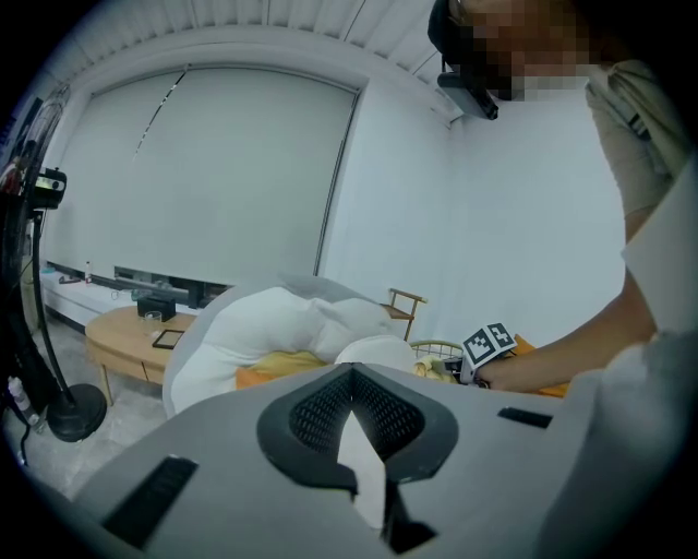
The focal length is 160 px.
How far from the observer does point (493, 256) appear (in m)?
1.002

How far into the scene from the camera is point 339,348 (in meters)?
0.474

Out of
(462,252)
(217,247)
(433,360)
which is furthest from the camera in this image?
(462,252)

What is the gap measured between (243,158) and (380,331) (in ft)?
4.577

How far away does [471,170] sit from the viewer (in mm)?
1141

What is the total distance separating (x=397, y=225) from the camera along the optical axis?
1.180 meters

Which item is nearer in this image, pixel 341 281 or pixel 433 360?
pixel 433 360

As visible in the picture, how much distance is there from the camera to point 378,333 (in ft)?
1.643

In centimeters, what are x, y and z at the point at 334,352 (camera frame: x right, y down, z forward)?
(-4.6, 22.1, 47.4)

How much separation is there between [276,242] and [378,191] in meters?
0.816

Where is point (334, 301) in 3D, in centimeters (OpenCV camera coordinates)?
(-4.7, 7.0, 50.4)

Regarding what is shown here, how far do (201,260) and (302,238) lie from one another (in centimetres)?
74.3

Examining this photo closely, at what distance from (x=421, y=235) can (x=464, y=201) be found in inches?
22.05

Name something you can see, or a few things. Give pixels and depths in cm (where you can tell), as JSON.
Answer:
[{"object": "fan stand", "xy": [79, 415]}, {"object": "big white beanbag", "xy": [273, 328], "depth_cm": 39.5}, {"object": "wooden table", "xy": [131, 328]}]

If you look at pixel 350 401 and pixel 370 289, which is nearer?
pixel 350 401

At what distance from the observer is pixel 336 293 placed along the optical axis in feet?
1.768

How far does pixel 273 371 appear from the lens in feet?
1.294

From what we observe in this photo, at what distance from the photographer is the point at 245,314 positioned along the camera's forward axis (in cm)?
37.0
